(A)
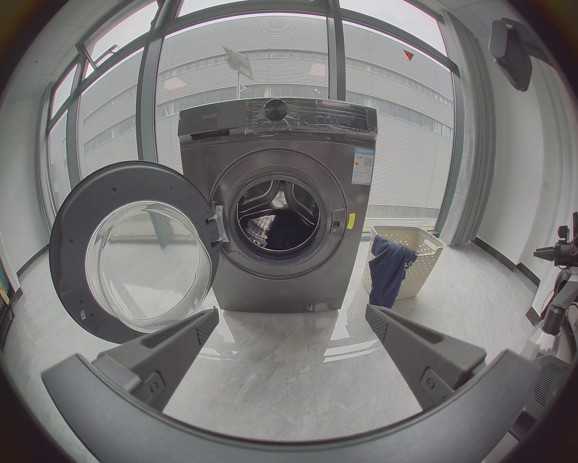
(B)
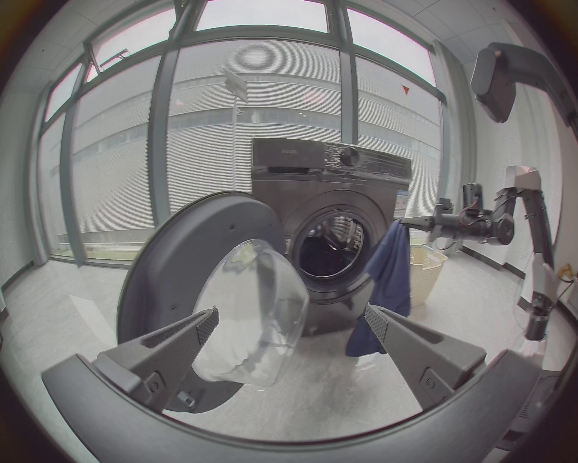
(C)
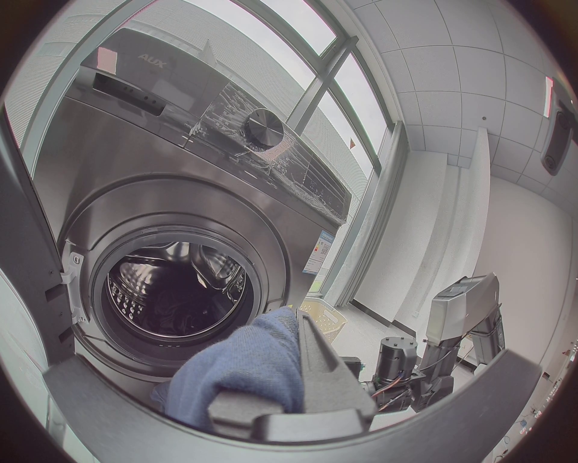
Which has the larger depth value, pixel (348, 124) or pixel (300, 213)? The farther one is pixel (348, 124).
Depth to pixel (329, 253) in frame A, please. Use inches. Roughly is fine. Pixel (329, 253) in frame A sits about 22 inches away.
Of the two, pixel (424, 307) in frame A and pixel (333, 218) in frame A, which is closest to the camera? Pixel (333, 218) in frame A is closer to the camera.
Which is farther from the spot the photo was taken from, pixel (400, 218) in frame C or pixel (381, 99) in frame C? Pixel (400, 218) in frame C is farther.
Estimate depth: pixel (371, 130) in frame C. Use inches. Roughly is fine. It's 66 inches away.
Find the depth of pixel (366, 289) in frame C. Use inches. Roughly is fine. Maybe 83 inches.
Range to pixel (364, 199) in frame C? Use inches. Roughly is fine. 77 inches, roughly.
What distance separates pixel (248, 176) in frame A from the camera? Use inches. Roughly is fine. I'd estimate 17 inches.
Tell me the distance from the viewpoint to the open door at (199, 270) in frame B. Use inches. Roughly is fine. Estimated at 7 inches.
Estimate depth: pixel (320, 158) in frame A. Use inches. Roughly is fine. Pixel (320, 158) in frame A sits about 16 inches away.
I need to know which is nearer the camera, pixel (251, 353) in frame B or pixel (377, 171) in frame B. Pixel (251, 353) in frame B, I think.
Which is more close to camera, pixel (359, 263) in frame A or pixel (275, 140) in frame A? The nearer one is pixel (275, 140) in frame A.
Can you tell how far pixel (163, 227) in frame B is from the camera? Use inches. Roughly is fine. That's 6 inches.
